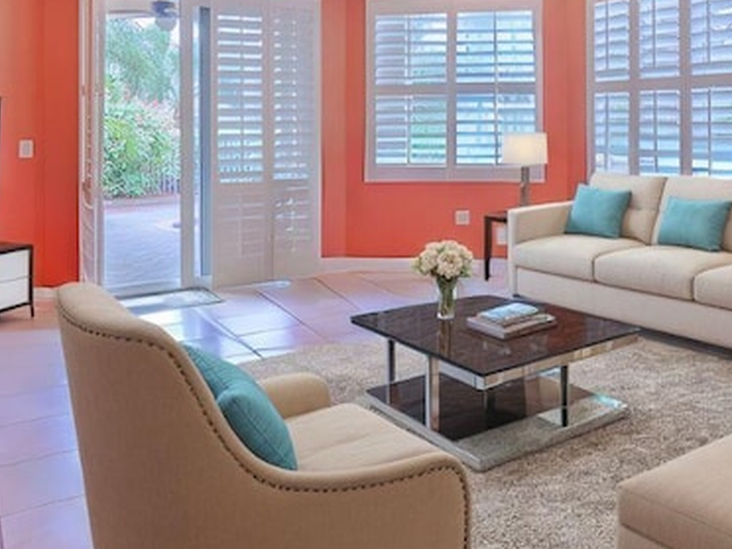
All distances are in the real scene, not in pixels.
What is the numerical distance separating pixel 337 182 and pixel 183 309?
2013mm

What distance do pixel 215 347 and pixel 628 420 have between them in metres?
2.65

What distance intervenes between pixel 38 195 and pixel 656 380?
4.76 meters

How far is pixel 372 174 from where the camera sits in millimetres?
7410

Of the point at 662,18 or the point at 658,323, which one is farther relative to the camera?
the point at 662,18

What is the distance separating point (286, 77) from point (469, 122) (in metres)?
1.67

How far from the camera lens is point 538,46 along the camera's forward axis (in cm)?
691

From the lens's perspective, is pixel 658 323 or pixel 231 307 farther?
pixel 231 307

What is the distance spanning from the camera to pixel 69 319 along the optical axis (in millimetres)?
1672

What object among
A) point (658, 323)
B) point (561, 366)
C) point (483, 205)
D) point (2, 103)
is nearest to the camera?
point (561, 366)

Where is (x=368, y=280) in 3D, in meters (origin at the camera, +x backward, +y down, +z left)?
(-7.10, 0.05, -0.04)

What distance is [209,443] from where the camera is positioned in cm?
160

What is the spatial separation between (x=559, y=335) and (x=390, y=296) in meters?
3.08

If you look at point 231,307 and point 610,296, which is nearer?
point 610,296

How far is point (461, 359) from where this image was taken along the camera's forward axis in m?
3.13

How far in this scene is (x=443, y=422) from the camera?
3359mm

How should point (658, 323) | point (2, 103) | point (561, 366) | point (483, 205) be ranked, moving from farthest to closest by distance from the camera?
point (483, 205), point (2, 103), point (658, 323), point (561, 366)

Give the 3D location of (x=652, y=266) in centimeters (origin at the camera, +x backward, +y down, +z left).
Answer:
(-470, -5, -174)

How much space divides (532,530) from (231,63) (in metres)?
5.28

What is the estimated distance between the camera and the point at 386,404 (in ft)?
11.8

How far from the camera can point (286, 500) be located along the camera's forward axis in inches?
66.7

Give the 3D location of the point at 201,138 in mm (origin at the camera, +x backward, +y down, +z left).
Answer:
(-6987, -1165, 1392)

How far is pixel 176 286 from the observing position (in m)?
7.06
